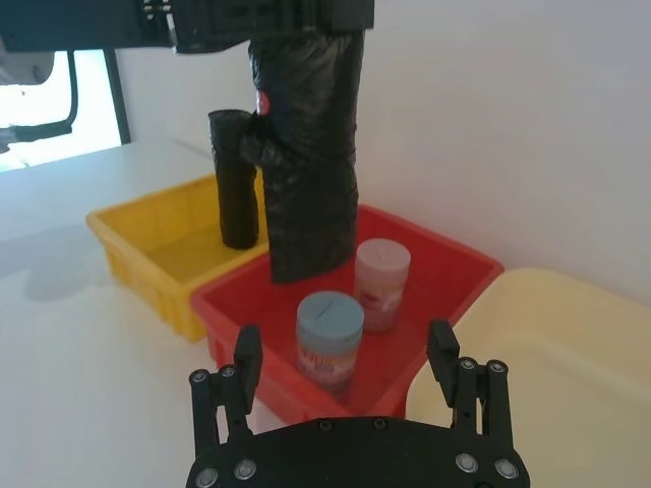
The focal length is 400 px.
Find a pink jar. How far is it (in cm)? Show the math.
Pixel: (382, 261)
Opposite edges: (382, 239), (382, 330)
Size in the image = 330 - 239 = 91 px
Real size ≈ 8.9 cm
Depth = focal length · real size / size in the image = 400 · 8.9 / 91 = 39.1 cm
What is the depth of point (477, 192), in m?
0.44
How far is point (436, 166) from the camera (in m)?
0.46
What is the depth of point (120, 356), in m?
0.35
